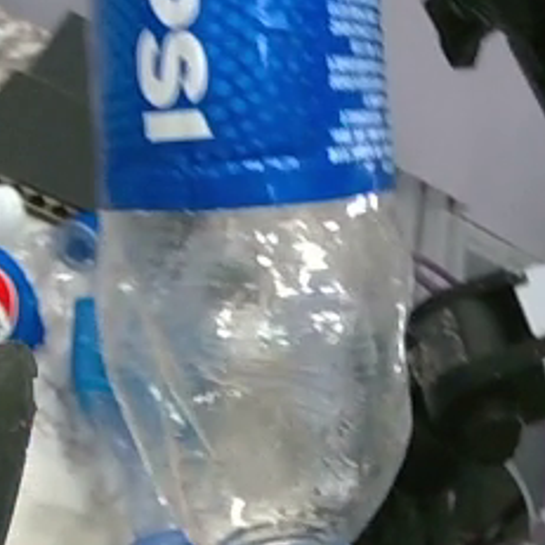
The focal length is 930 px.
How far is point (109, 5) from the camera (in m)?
0.15
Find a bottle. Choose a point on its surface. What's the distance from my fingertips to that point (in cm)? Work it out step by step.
Where the fingertips would meet: pixel (305, 369), depth: about 14.9 cm
Bottle: pixel (253, 258), depth: about 15.0 cm
Forward = object depth - fingertip depth = 15.0 - 14.9 = 0.1 cm
Right of the fingertips: about -0.8 cm
Down from the fingertips: about -1.8 cm
Straight-line distance = sqrt(forward^2 + right^2 + down^2) = sqrt(0.1^2 + (-0.8)^2 + (-1.8)^2) = 2.0 cm
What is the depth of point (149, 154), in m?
0.15
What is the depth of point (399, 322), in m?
0.17
